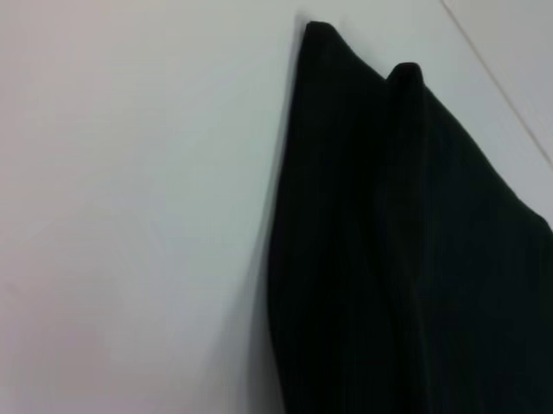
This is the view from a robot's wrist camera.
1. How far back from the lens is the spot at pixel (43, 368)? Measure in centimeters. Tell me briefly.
I'd say 13.4 centimetres.
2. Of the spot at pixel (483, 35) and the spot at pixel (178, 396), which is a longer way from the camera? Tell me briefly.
The spot at pixel (483, 35) is the farther one.
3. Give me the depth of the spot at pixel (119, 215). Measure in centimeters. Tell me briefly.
15.5 centimetres or so.
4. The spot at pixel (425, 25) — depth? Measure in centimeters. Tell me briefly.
Its depth is about 31.4 centimetres.
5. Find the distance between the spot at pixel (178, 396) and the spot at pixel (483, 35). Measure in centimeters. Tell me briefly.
Approximately 33.0 centimetres.
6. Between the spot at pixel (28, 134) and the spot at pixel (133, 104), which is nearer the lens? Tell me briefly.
The nearer one is the spot at pixel (28, 134).
